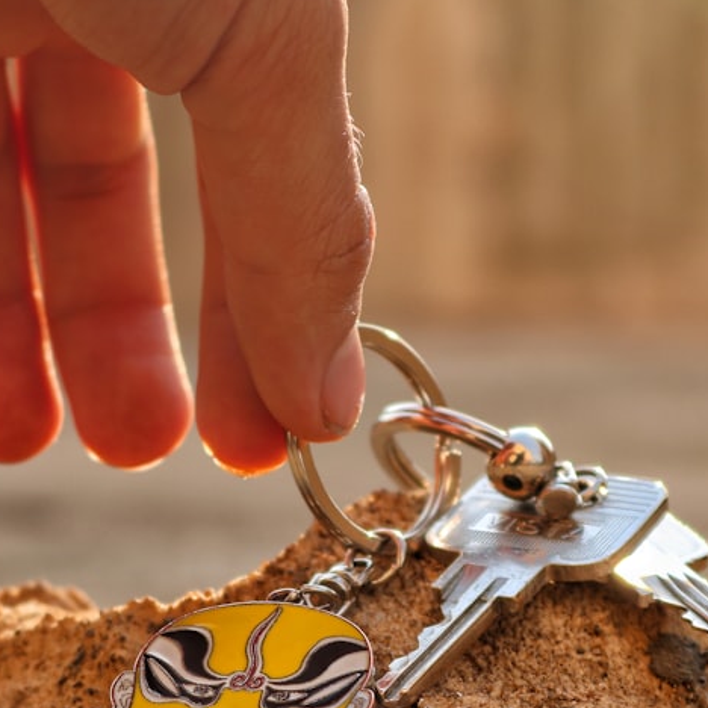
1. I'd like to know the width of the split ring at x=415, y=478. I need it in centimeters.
around 3.4 cm
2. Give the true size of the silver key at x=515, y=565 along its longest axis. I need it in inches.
around 2.0 in
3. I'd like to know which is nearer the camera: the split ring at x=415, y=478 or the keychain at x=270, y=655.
the keychain
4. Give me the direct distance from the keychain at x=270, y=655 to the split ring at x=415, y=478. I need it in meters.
around 0.063 m
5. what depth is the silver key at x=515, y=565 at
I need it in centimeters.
around 35.8 cm
